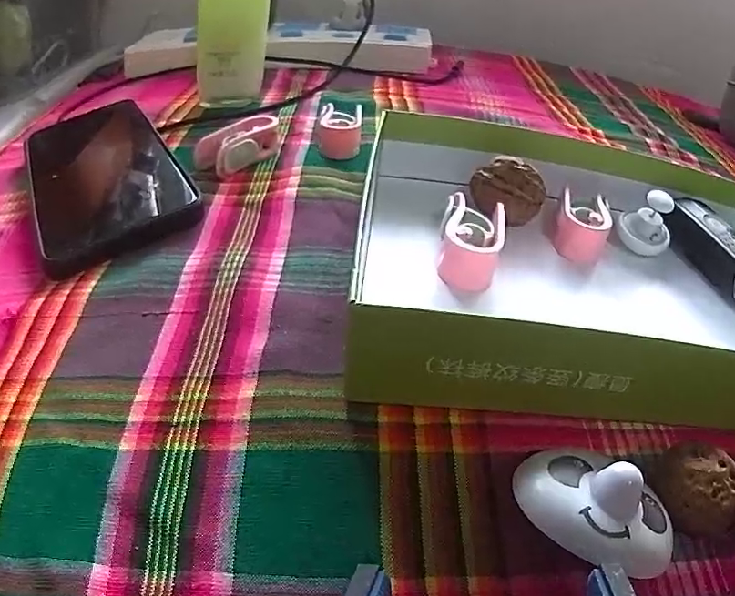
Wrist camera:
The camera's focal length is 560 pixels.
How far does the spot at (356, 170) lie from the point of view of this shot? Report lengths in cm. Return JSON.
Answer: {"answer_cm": 27.4}
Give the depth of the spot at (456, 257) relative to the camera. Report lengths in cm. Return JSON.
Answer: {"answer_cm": 19.5}
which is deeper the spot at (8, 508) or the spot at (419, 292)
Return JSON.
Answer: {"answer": "spot at (419, 292)"}
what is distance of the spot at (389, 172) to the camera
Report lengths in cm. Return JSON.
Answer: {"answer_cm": 26.5}
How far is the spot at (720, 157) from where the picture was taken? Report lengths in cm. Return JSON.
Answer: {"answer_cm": 38.9}
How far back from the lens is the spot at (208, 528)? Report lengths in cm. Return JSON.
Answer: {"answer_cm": 12.8}
